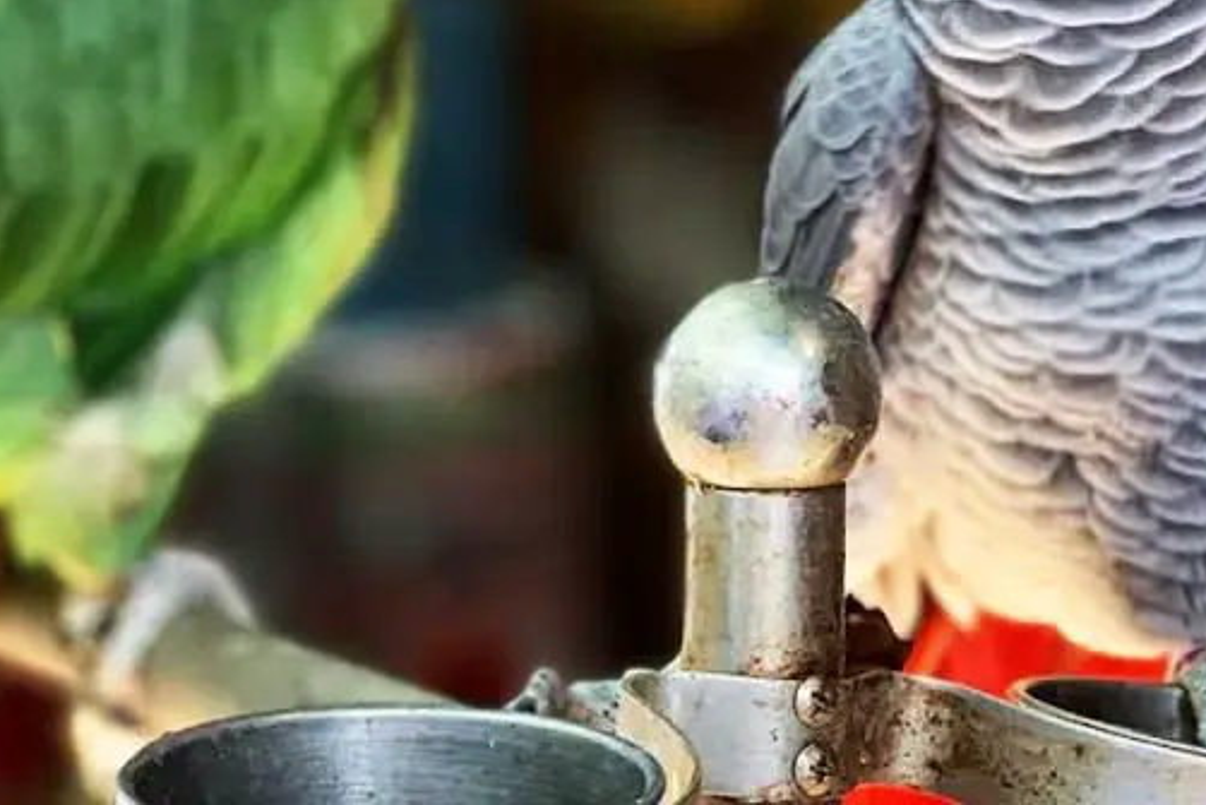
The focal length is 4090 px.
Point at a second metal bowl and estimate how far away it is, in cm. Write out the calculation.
Location: (390, 762)
Endpoints: (128, 762), (652, 762)
Size in pixels = 652 − 128 = 524 px
Real size ≈ 9.6 cm
Depth = focal length × real size / size in pixels = 4090 × 9.6 / 524 = 74.9 cm
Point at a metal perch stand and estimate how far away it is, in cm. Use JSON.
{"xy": [729, 666], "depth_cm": 77.6}
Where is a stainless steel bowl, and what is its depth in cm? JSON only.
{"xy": [1178, 772], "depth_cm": 75.3}
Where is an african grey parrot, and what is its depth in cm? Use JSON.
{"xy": [1130, 116], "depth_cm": 86.8}
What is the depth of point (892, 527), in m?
0.904
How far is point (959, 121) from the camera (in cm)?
89.7
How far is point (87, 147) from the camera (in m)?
1.125
